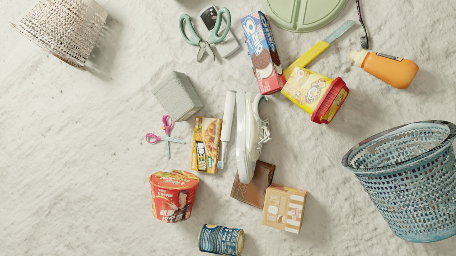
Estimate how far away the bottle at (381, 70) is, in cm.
75.6
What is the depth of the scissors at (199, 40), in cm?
89.5
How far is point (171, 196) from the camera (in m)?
0.85
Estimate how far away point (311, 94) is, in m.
0.73
